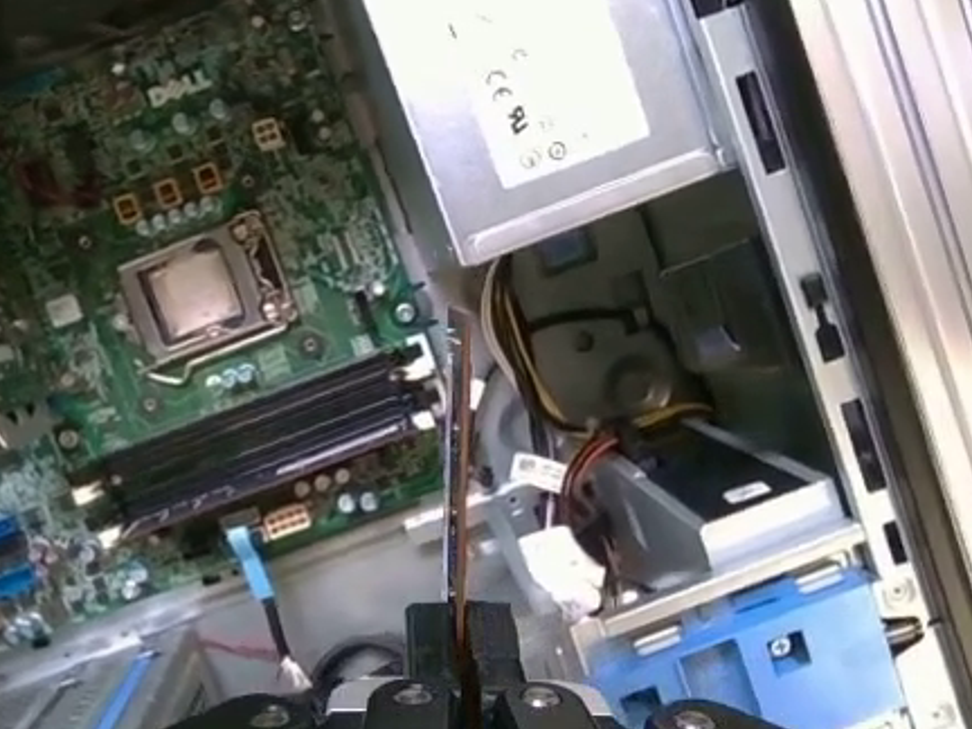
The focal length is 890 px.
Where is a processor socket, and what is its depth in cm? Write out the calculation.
Position in the image: (208, 298)
Edges: (138, 329), (281, 268)
Size in the image = sqrt((281 - 138)**2 + (329 - 268)**2) = 155 px
Physical size ~ 6.6 cm
Depth = focal length * physical size / size in the image = 890 * 6.6 / 155 = 37.9 cm
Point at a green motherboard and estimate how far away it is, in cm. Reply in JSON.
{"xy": [151, 237], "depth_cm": 38.0}
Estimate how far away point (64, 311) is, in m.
0.384
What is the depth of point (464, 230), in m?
0.243
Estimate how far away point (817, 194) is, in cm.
23.3
